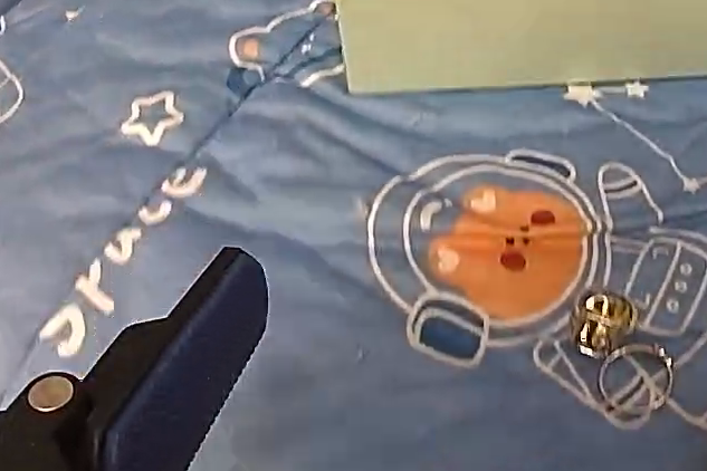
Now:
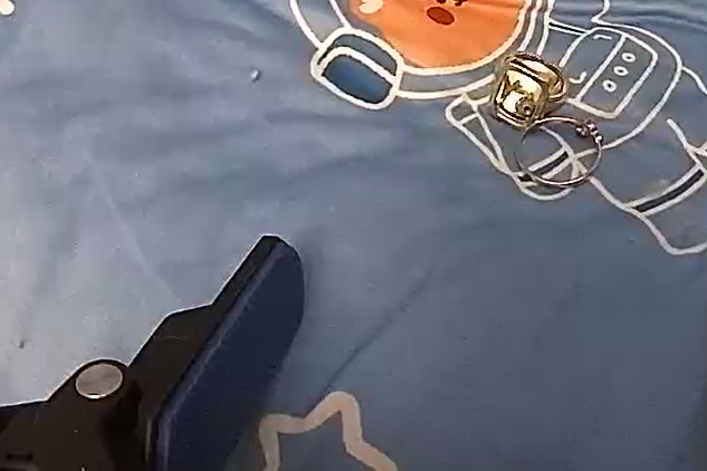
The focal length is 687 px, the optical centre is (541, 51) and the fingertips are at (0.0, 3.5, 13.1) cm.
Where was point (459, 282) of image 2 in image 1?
out of view
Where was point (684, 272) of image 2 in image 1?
out of view
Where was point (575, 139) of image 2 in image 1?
[648, 362]
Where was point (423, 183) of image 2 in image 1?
[527, 430]
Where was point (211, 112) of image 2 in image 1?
[330, 395]
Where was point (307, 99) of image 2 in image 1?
[412, 368]
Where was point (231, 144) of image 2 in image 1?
[356, 423]
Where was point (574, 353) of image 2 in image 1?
out of view
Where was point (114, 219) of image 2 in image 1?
out of view
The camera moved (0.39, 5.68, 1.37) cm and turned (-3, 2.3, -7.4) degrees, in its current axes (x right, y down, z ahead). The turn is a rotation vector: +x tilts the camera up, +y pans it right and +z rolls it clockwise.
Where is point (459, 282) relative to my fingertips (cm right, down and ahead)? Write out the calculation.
In image 1: out of view, so can't triangulate
Depth ≈ 12.5 cm
Right of the camera ≈ -1.6 cm
Down from the camera ≈ 4.4 cm
From the fingertips = (right, down, depth) - fingertips = (-1.6, 4.4, 12.5) - (0.0, 3.5, 13.1) = (-1.6, 0.9, -0.6) cm
Between the fingers? yes
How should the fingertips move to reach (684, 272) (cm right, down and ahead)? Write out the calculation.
In image 1: out of view, so can't triangulate
Depth ≈ 13.8 cm
Right of the camera ≈ 3.0 cm
Down from the camera ≈ 4.7 cm
From the fingertips = (right, down, depth) - fingertips = (3.0, 4.7, 13.8) - (0.0, 3.5, 13.1) = (3.0, 1.2, 0.7) cm
Between the fingers? maybe
